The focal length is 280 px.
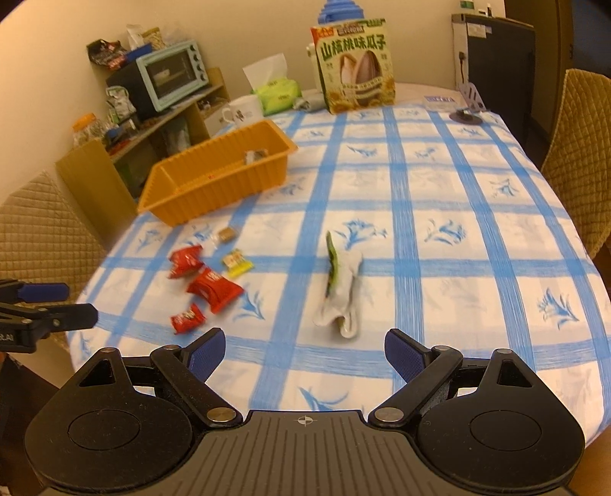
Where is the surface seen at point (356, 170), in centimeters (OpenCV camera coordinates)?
(8.5, -15.6, 45.5)

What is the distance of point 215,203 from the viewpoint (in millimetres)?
449

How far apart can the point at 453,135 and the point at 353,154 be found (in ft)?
0.766

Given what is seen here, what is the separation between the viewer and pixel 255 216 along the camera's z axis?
42.1 cm

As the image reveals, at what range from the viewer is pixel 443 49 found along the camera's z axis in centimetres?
93.0

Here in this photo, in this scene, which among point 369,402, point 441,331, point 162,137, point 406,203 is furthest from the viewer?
point 162,137

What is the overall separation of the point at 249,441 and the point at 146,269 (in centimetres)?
42.2

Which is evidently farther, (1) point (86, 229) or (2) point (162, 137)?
(2) point (162, 137)

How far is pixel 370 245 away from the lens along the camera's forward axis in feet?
1.100

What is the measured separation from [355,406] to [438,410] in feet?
0.600

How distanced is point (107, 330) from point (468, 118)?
33.46 inches

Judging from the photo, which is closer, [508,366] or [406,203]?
[508,366]

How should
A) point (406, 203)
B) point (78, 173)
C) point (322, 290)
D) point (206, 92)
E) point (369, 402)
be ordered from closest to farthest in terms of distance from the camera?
point (369, 402)
point (322, 290)
point (406, 203)
point (78, 173)
point (206, 92)

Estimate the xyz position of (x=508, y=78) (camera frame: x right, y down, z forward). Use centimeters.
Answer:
(77.5, -70.5, 69.9)

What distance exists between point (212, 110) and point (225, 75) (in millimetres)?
245

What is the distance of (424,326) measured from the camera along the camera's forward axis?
9.90 inches

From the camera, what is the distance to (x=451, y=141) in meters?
0.480

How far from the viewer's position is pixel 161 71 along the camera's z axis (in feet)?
3.280

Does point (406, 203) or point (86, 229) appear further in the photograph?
point (86, 229)

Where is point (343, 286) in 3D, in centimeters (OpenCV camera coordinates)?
(3.9, 2.2, 28.1)

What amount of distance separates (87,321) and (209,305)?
0.164 m

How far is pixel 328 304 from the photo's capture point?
27.1cm

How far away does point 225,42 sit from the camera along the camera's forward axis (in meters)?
1.136
